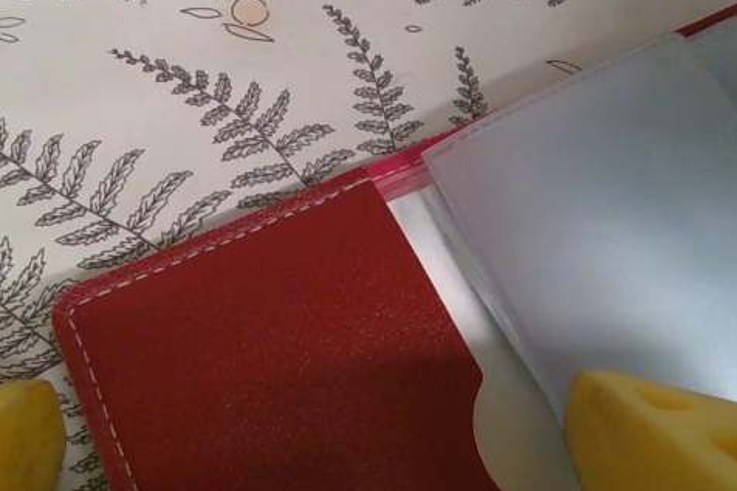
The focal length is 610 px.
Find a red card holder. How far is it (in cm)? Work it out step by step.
Pixel: (277, 378)
Endpoints: (112, 485), (472, 356)
Span in pixels = √((472 − 112)² + (485 − 356)²) = 382 px
Real span ≈ 5.8 cm
Depth = focal length × real span / span in pixels = 610 × 5.8 / 382 = 9.3 cm
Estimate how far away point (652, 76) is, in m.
0.117
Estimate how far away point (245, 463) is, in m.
0.090
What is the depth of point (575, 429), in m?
0.091
